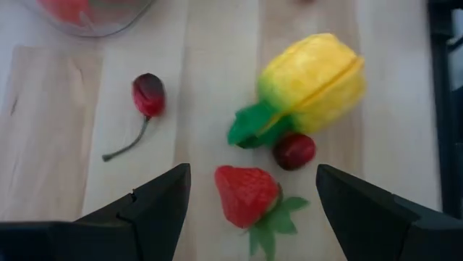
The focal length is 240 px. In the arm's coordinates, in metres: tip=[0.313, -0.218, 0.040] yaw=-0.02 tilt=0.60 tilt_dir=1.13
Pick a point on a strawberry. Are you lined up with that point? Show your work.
Strawberry: at (244, 195)
Spot straight below the gripper: (248, 174)
Error right in the picture ~ -0.004 m
Error up in the picture ~ -0.010 m
Picture right, in the arm's axes = (cos(yaw), sin(yaw)) = (cos(-0.02), sin(-0.02)) = (1.000, -0.020)
Picture up, in the arm's axes = (-sin(yaw), cos(yaw)) = (0.020, 1.000)
Move = error right * picture right + error up * picture up = -0.004 * (1.000, -0.020) + (-0.010) * (0.020, 1.000) = (-0.004, -0.010) m
New position = tip + move = (0.313, -0.218) + (-0.004, -0.010) = (0.309, -0.228) m
Length of the move = sqrt((-0.004)**2 + (-0.010)**2) = 0.011 m
Lined up (within 0.02 m)? 0.011 < 0.02, so yes
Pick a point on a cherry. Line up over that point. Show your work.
Cherry: at (294, 150)
Spot straight below the gripper: (248, 174)
Error right in the picture ~ 0.028 m
Error up in the picture ~ 0.013 m
Picture right, in the arm's axes = (cos(yaw), sin(yaw)) = (cos(-0.02), sin(-0.02)) = (1.000, -0.020)
Picture up, in the arm's axes = (-sin(yaw), cos(yaw)) = (0.020, 1.000)
Move = error right * picture right + error up * picture up = 0.028 * (1.000, -0.020) + 0.013 * (0.020, 1.000) = (0.028, 0.012) m
New position = tip + move = (0.313, -0.218) + (0.028, 0.012) = (0.341, -0.206) m
Length of the move = sqrt(0.028**2 + 0.012**2) = 0.030 m
Lined up to begin with (within 0.02 m)? 0.030 >= 0.02, so no
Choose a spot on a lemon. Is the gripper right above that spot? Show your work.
Lemon: at (314, 76)
Spot straight below the gripper: (248, 174)
Error right in the picture ~ 0.025 m
Error up in the picture ~ 0.045 m
Picture right, in the arm's axes = (cos(yaw), sin(yaw)) = (cos(-0.02), sin(-0.02)) = (1.000, -0.020)
Picture up, in the arm's axes = (-sin(yaw), cos(yaw)) = (0.020, 1.000)
Move = error right * picture right + error up * picture up = 0.025 * (1.000, -0.020) + 0.045 * (0.020, 1.000) = (0.026, 0.044) m
New position = tip + move = (0.313, -0.218) + (0.026, 0.044) = (0.339, -0.174) m
Length of the move = sqrt(0.026**2 + 0.044**2) = 0.051 m
Lined up (within 0.02 m)? 0.051 >= 0.02, so no
